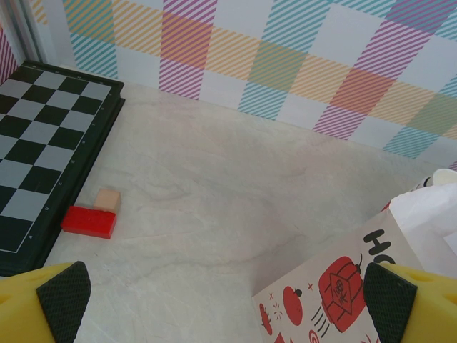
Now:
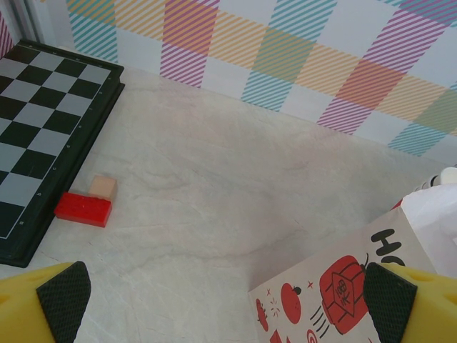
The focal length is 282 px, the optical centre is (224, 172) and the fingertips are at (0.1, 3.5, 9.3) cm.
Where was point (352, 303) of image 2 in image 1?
[349, 301]
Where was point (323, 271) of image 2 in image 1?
[321, 273]
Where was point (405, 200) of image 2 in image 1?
[393, 202]
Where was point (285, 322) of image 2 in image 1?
[288, 324]
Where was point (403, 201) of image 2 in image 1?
[391, 203]
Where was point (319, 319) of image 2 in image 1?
[320, 319]
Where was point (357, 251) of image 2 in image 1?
[352, 252]
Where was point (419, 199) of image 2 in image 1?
[407, 200]
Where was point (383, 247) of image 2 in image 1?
[374, 247]
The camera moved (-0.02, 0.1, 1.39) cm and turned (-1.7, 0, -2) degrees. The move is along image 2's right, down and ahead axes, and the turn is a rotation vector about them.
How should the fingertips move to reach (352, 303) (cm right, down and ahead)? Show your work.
In image 1: (349, 301)
Lens distortion: small
Without the rotation = (349, 301) rotated by (1.7, 0, 2) degrees = (343, 295)
Parallax in x = 343 − 352 = -9 px, too small to triangulate
Estimated depth ≈ 20.0 cm
Right of the camera ≈ 9.2 cm
Down from the camera ≈ 9.4 cm
From the fingertips = (right, down, depth) − fingertips = (9.2, 9.4, 20.0) − (0.1, 3.5, 9.3) = (9.1, 5.9, 10.7) cm
Would closing now pinch that exact spot? no
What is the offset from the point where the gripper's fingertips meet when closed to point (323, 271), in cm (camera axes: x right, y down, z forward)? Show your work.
In image 1: (321, 273)
Lens distortion: small
Without the rotation = (321, 273) rotated by (1.7, 0, 2) degrees = (317, 267)
Parallax in x = 317 − 323 = -6 px, too small to triangulate
Estimated depth ≈ 23.1 cm
Right of the camera = (x − centre x) × depth / focal length = (323 − 224) × 23.1 / 282 = 8.1 cm
Down from the camera = (y − centre y) × depth / focal length = (271 − 172) × 23.1 / 282 = 8.1 cm
From the fingertips = (right, down, depth) − fingertips = (8.1, 8.1, 23.1) − (0.1, 3.5, 9.3) = (8.0, 4.6, 13.8) cm
Would closing now pinch that exact spot? no
